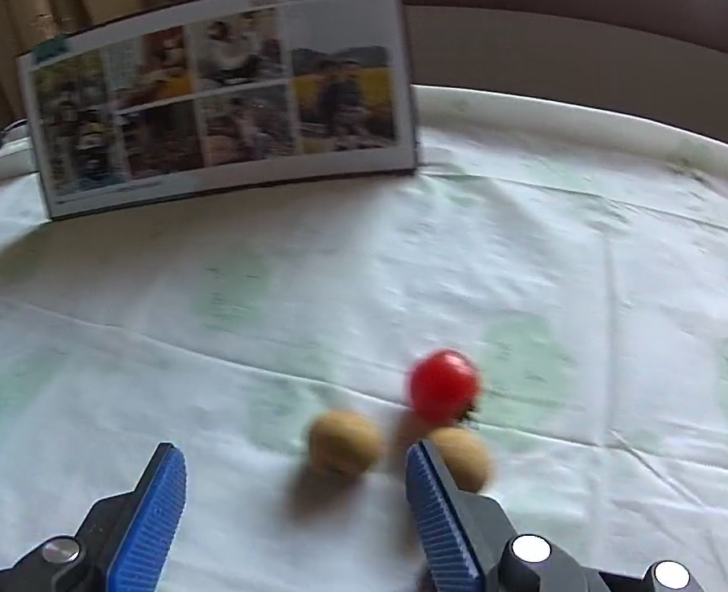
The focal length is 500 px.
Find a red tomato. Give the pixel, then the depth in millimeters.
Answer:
[444,384], 185 millimeters

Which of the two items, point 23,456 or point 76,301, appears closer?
point 23,456

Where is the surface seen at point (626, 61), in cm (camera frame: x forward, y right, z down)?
(54.8, 35.8, -31.1)

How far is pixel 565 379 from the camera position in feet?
0.677

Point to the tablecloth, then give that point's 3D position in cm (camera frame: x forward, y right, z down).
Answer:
[666,357], at (20.9, 14.7, 2.7)

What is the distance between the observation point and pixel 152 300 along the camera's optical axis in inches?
10.32

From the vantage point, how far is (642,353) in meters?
0.212

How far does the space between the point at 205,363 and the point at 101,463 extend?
0.224 feet

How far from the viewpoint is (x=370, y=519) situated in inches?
6.50

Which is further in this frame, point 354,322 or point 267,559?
point 354,322

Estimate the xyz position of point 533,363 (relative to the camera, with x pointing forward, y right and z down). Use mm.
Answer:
(214, 76, 29)

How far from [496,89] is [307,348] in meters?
0.553

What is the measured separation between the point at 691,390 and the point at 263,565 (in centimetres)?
19.8

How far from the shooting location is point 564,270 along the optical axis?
258 millimetres

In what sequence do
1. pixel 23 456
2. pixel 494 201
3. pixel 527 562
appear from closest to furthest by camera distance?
pixel 527 562 → pixel 23 456 → pixel 494 201

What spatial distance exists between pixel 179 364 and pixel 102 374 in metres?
0.042

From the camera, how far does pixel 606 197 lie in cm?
30.7

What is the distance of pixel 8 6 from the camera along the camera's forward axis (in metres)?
0.570

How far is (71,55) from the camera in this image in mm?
296
